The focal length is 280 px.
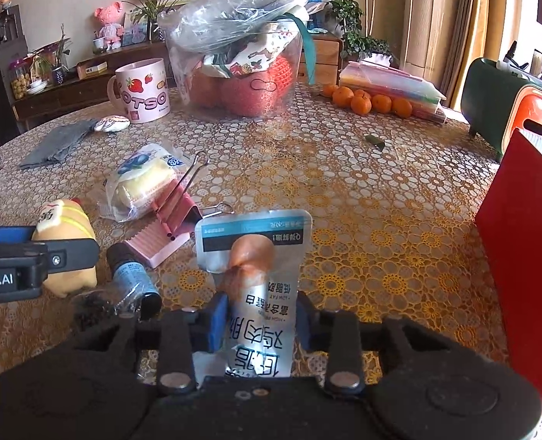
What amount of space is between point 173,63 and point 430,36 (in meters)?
1.518

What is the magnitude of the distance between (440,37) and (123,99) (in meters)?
1.615

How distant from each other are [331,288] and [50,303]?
0.218 metres

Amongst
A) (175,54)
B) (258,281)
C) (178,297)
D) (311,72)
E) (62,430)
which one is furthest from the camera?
(175,54)

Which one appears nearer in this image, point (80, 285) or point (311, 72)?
point (80, 285)

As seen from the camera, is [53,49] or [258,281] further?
[53,49]

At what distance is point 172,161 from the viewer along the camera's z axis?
0.234 m

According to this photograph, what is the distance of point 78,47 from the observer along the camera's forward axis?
5.134 feet

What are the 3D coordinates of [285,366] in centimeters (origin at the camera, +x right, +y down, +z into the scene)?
(0.7, 6.8, 12.1)

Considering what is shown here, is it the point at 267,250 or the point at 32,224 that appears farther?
the point at 32,224

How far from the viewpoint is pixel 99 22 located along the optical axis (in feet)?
4.801

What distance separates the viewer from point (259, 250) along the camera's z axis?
146 mm

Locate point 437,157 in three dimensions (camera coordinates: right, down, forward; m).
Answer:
(0.225, -0.085, 0.337)

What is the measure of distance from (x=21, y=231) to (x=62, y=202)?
0.136 ft

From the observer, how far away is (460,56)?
108.7cm

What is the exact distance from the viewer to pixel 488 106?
0.328m

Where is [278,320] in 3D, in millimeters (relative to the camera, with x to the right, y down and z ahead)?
(4, 47, 130)

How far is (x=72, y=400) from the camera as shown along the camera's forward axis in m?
0.038

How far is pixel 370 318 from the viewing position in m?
0.173

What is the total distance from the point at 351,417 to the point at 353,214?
21.7 centimetres

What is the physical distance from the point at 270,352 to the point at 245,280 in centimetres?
3.7

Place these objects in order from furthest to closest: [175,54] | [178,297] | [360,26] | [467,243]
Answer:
[360,26]
[175,54]
[467,243]
[178,297]

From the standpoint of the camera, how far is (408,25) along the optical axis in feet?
4.085
